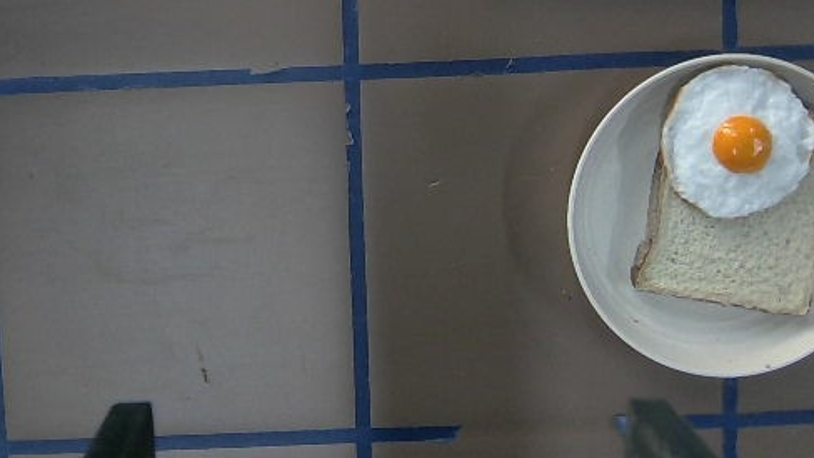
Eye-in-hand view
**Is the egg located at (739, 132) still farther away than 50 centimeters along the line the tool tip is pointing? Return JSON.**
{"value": false}

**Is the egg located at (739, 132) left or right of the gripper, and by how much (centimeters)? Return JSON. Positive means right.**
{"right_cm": 23.5}

